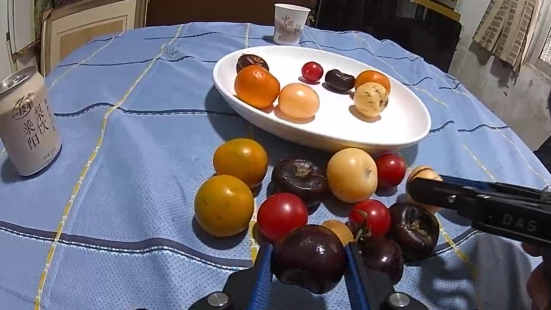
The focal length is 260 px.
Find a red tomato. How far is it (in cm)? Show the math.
Location: (281, 213)
Edges: (258, 227), (303, 202)
Size in the image = √((303 − 258)² + (227 − 202)²) = 51 px
True size ≈ 3.2 cm
Distance = focal length × true size ÷ size in the image = 260 × 3.2 ÷ 51 = 16.3 cm
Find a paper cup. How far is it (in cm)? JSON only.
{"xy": [290, 18], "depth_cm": 43.3}
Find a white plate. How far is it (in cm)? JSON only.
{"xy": [405, 122], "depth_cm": 29.9}
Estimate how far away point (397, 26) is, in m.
1.24
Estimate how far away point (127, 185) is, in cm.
16.6
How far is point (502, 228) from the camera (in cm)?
11.0
